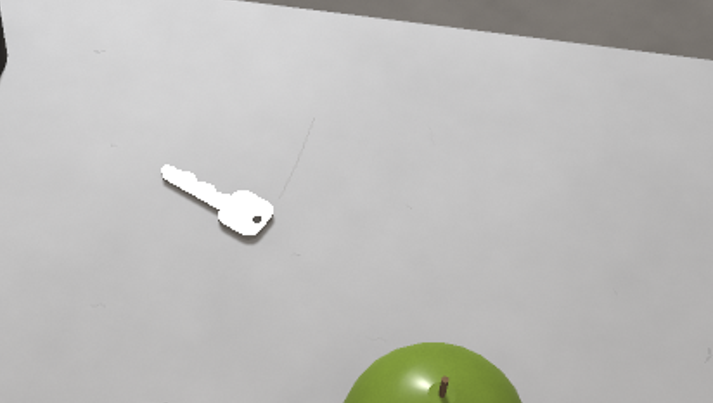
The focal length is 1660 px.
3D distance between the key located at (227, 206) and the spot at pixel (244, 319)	51 mm.
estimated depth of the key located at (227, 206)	664 mm.
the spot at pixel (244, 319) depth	638 mm.
